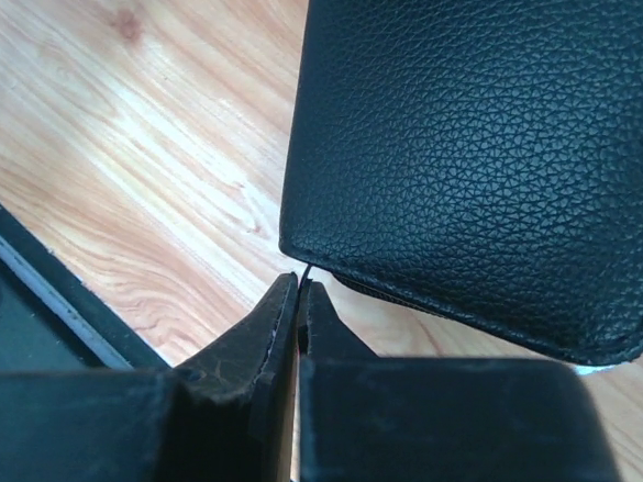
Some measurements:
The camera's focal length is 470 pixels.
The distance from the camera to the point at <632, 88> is 104 mm.
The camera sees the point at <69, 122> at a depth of 212 mm.
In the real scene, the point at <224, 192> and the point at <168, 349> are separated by 78 mm, point to point.
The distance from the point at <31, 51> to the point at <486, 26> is 204 mm.
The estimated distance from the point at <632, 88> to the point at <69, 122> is 214 mm.
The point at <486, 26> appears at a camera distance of 115 mm.
